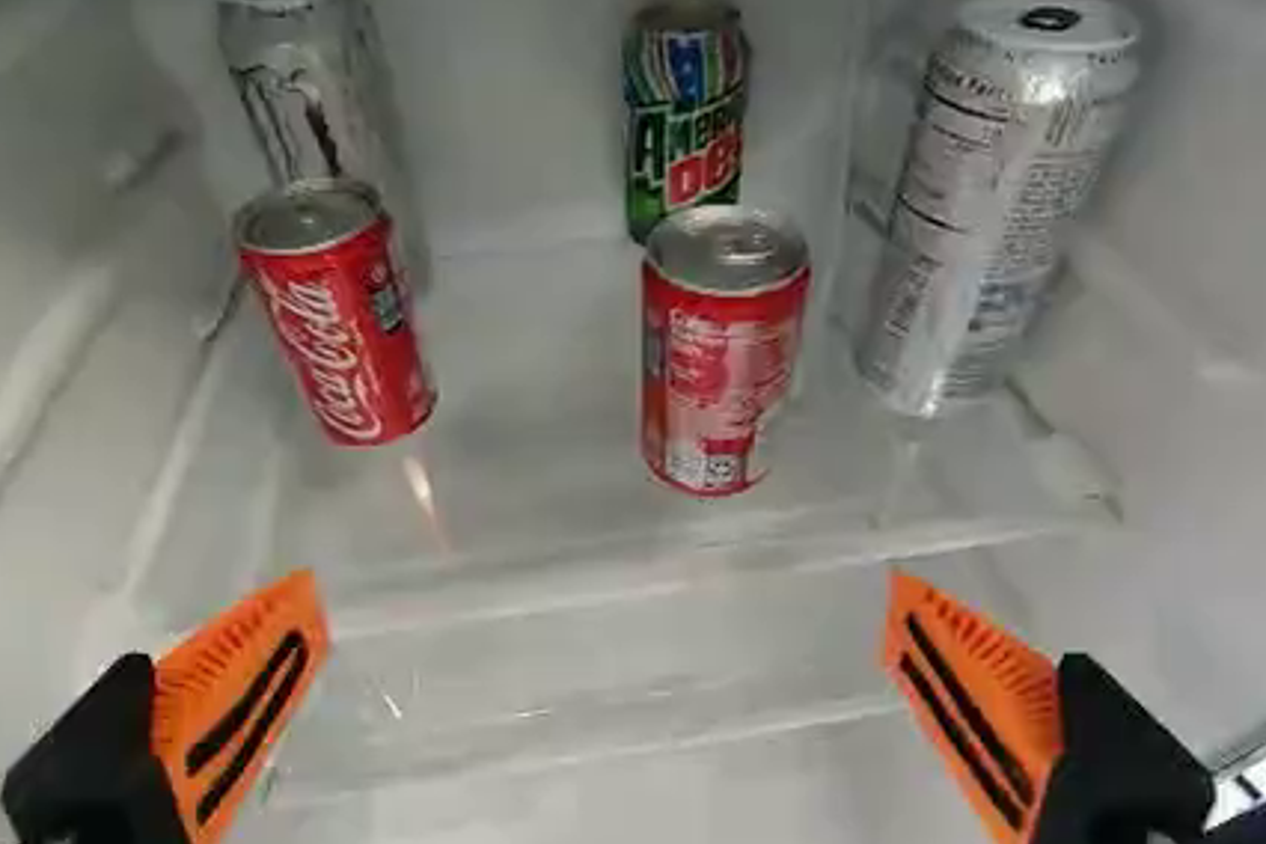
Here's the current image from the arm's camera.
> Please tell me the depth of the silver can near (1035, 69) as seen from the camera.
21.6 cm
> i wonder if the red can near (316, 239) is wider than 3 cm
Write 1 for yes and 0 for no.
1
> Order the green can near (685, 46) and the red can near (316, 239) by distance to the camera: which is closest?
the red can
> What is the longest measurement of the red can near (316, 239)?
11.0 cm
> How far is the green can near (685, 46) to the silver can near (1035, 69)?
17.1 cm
